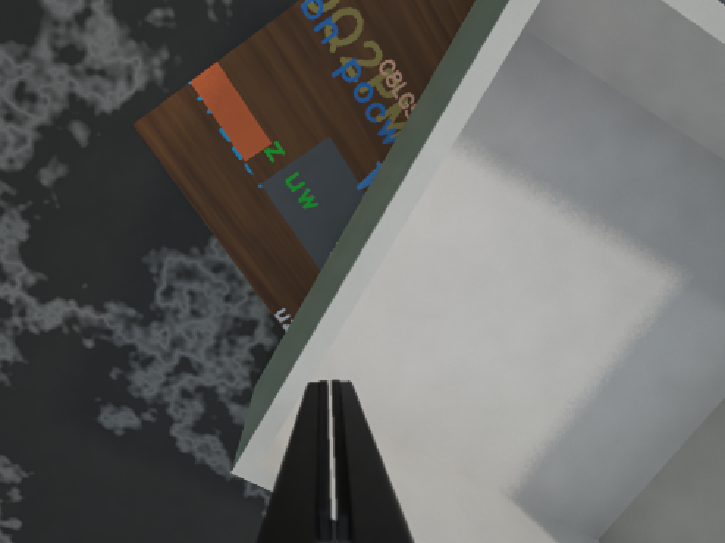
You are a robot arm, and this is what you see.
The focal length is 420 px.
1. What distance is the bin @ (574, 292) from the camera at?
18.7 cm
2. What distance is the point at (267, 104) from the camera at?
15.5 cm
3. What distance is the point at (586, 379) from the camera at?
20.0 cm
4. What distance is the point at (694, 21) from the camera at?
11.2 cm
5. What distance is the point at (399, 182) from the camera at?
11.9 cm
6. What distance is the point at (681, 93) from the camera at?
14.6 cm
